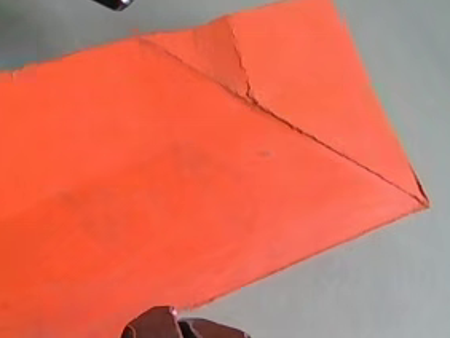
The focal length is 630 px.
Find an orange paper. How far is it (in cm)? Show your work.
Pixel: (80, 190)
Edge pixels: (87, 51), (195, 305)
Size in the image = √((195 − 87)² + (305 − 51)²) = 276 px
Physical size ≈ 7.2 cm
Depth = focal length × physical size / size in the image = 630 × 7.2 / 276 = 16.4 cm
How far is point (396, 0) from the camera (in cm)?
23.0
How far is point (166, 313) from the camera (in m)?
0.091
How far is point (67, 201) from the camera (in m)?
0.156
